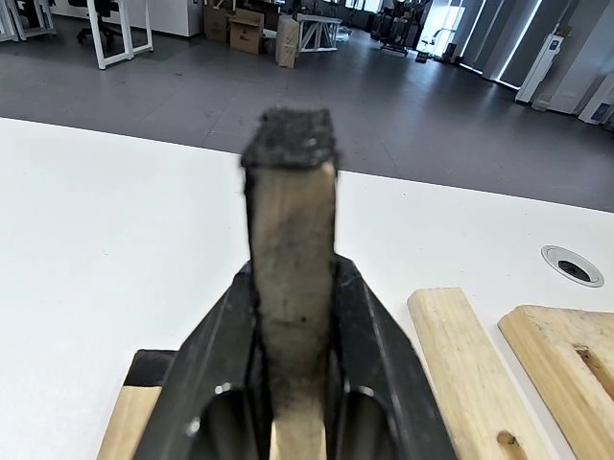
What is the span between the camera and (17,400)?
5.23 inches

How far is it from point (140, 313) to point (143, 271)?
36 millimetres

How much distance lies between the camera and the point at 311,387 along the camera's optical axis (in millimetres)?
68

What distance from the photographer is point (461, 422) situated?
0.142 m

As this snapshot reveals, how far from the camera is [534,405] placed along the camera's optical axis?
0.174 meters

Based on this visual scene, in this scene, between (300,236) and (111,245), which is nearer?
(300,236)

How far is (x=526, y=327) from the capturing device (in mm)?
193

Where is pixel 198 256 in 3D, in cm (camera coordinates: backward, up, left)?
(-22.1, -0.8, 8.3)

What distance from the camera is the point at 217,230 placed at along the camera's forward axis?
0.811ft

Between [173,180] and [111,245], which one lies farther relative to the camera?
[173,180]

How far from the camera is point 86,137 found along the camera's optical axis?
12.78 inches

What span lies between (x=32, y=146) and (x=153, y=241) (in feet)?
0.667

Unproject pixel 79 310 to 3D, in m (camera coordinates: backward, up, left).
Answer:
(-0.172, -0.039, 0.135)

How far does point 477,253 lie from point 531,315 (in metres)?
0.100

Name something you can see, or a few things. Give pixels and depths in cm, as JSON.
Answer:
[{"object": "short wooden bar", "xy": [291, 220], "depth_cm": 5.0}]

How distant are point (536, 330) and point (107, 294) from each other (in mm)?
276

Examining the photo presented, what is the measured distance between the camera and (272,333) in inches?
2.38

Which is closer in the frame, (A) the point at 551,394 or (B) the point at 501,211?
(A) the point at 551,394
